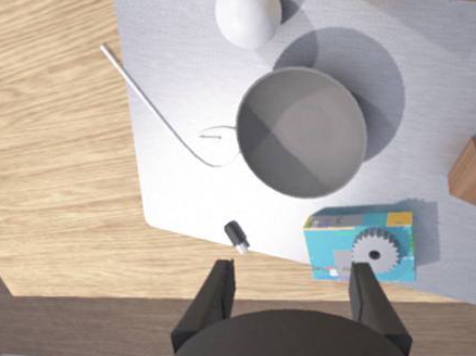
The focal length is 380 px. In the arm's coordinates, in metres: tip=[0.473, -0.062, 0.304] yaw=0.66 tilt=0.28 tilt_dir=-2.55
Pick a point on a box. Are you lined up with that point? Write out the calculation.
Box: pixel (340, 238)
Where the gripper would land: (372, 104)
Error right in the image ≈ -0.018 m
Error up in the image ≈ -0.163 m
Image right, in the arm's axes = (cos(yaw), sin(yaw)) = (cos(0.66), sin(0.66)) = (0.790, 0.613)
Image up, in the arm's axes = (-sin(yaw), cos(yaw)) = (-0.613, 0.790)
Move = error right × image right + error up × image up = -0.018 × (0.790, 0.613) + (-0.163) × (-0.613, 0.790) = (0.086, -0.140) m
Goal = tip + move = (0.473, -0.062) + (0.086, -0.140) = (0.559, -0.202) m
Length of the move = √(0.086² + (-0.140)²) = 0.164 m
Lined up (within 0.02 m)? 0.164 ≥ 0.02, so no
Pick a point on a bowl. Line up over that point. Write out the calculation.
Bowl: pixel (301, 132)
Where the gripper would land: (372, 104)
Error right in the image ≈ -0.081 m
Error up in the image ≈ -0.041 m
Image right, in the arm's axes = (cos(yaw), sin(yaw)) = (cos(0.66), sin(0.66)) = (0.790, 0.613)
Image up, in the arm's axes = (-sin(yaw), cos(yaw)) = (-0.613, 0.790)
Move = error right × image right + error up × image up = -0.081 × (0.790, 0.613) + (-0.041) × (-0.613, 0.790) = (-0.039, -0.082) m
Goal = tip + move = (0.473, -0.062) + (-0.039, -0.082) = (0.434, -0.144) m
Length of the move = √((-0.039)² + (-0.082)²) = 0.091 m
Lined up to begin with (within 0.02 m)? 0.091 ≥ 0.02, so no
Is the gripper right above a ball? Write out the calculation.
Ball: pixel (248, 11)
Where the gripper would land: (372, 104)
Error right in the image ≈ -0.119 m
Error up in the image ≈ 0.093 m
Image right, in the arm's axes = (cos(yaw), sin(yaw)) = (cos(0.66), sin(0.66)) = (0.790, 0.613)
Image up, in the arm's axes = (-sin(yaw), cos(yaw)) = (-0.613, 0.790)
Move = error right × image right + error up × image up = -0.119 × (0.790, 0.613) + 0.093 × (-0.613, 0.790) = (-0.151, 0.001) m
Goal = tip + move = (0.473, -0.062) + (-0.151, 0.001) = (0.322, -0.061) m
Length of the move = √((-0.151)² + 0.001²) = 0.151 m
Lined up (within 0.02 m)? 0.151 ≥ 0.02, so no
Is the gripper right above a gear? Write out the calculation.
Gear: pixel (379, 243)
Where the gripper would land: (372, 104)
Error right in the image ≈ 0.031 m
Error up in the image ≈ -0.149 m
Image right, in the arm's axes = (cos(yaw), sin(yaw)) = (cos(0.66), sin(0.66)) = (0.790, 0.613)
Image up, in the arm's axes = (-sin(yaw), cos(yaw)) = (-0.613, 0.790)
Move = error right × image right + error up × image up = 0.031 × (0.790, 0.613) + (-0.149) × (-0.613, 0.790) = (0.116, -0.099) m
Goal = tip + move = (0.473, -0.062) + (0.116, -0.099) = (0.589, -0.161) m
Length of the move = √(0.116² + (-0.099)²) = 0.153 m
Lined up (within 0.02 m)? 0.153 ≥ 0.02, so no
